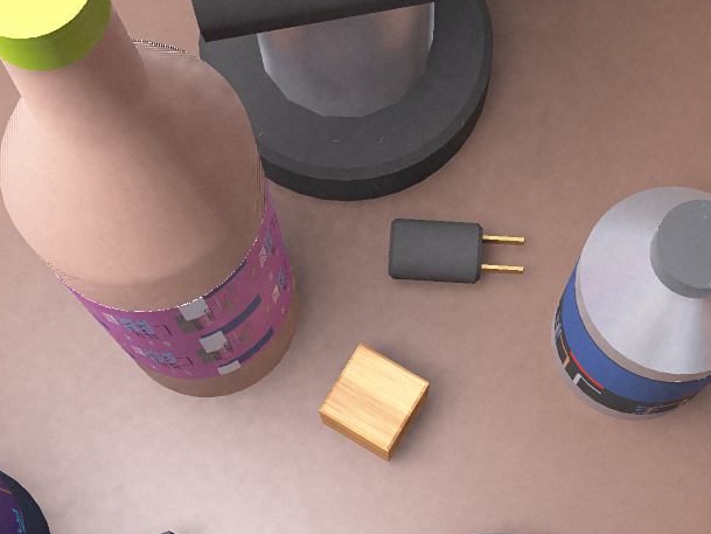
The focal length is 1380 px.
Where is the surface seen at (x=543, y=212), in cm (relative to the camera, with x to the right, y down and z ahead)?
(8.1, -2.4, 59.7)

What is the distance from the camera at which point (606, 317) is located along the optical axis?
1.568ft

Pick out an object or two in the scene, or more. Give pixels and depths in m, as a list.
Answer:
- cube (374, 402): 0.545 m
- bottle (137, 181): 0.371 m

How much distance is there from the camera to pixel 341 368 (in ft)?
1.91

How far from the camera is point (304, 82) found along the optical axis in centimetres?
54.9

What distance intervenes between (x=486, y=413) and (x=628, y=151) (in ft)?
0.43

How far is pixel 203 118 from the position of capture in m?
0.39

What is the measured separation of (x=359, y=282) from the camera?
23.28 inches

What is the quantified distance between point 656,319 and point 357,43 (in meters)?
0.15

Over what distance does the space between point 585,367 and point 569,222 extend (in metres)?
0.09

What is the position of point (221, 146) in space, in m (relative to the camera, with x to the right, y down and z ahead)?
(-0.038, -0.034, 0.393)

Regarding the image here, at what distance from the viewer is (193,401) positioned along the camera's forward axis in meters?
0.58

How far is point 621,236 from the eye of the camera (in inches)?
18.78

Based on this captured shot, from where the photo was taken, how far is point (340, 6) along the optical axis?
1.481ft

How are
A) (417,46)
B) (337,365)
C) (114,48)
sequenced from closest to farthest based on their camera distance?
(114,48)
(417,46)
(337,365)

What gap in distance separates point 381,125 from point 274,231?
0.11 metres

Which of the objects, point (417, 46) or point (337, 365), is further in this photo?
point (337, 365)
